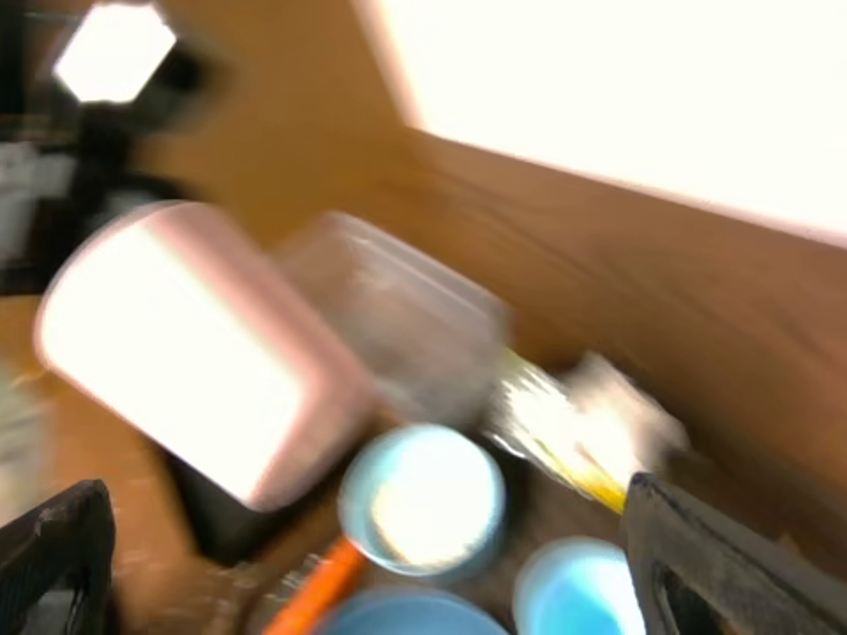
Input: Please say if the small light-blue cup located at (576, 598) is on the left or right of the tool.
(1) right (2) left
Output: (1)
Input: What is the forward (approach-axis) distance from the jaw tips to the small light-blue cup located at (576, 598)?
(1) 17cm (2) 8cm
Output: (1)
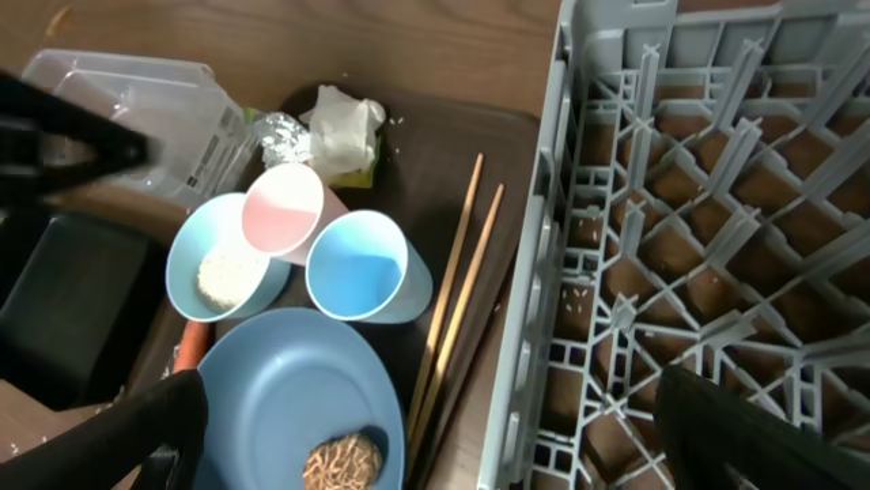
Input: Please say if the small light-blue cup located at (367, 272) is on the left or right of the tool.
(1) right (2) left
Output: (2)
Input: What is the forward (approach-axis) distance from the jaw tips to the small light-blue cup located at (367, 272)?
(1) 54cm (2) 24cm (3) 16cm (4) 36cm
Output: (2)
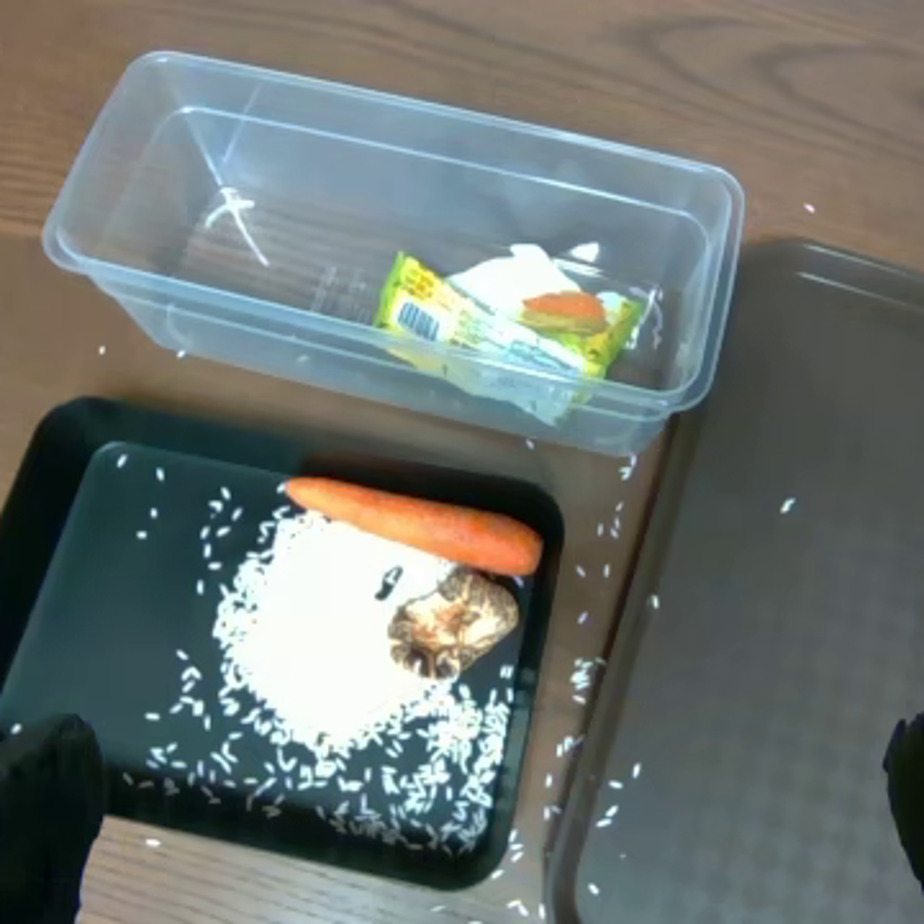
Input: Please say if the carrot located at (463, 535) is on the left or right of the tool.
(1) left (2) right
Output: (1)
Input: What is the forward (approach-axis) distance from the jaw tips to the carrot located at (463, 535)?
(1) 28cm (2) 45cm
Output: (1)
